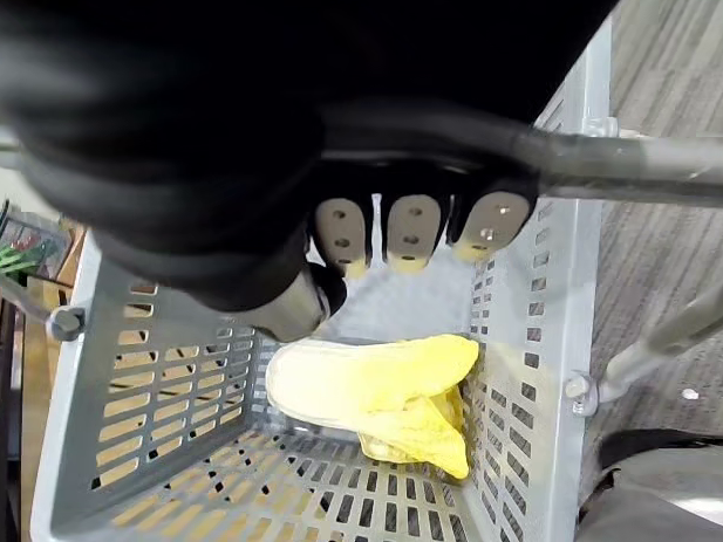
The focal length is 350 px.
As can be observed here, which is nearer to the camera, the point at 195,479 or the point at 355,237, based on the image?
the point at 355,237

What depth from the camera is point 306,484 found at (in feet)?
0.882

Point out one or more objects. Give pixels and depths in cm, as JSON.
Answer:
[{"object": "yellow vegetable", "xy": [382, 391], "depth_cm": 30.1}]

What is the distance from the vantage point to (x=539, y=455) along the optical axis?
6.50 inches

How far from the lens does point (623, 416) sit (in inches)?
20.34

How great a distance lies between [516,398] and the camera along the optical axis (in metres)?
0.205

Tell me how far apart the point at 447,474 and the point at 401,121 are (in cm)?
31.4

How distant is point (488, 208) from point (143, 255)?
70 mm

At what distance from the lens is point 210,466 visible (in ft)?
0.885

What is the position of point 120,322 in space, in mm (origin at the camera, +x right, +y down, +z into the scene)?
(-150, 32, 214)

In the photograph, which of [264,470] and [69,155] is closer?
[69,155]

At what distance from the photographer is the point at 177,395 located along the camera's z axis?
0.886ft

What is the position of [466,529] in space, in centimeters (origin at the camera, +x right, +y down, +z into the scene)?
(7.1, 17.5, 23.5)

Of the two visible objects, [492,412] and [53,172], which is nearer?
[53,172]

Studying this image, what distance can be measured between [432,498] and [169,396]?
0.215 meters

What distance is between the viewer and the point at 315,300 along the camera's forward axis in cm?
9.5

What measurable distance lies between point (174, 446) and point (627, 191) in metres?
0.311

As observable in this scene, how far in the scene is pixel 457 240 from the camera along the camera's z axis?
9.4 cm
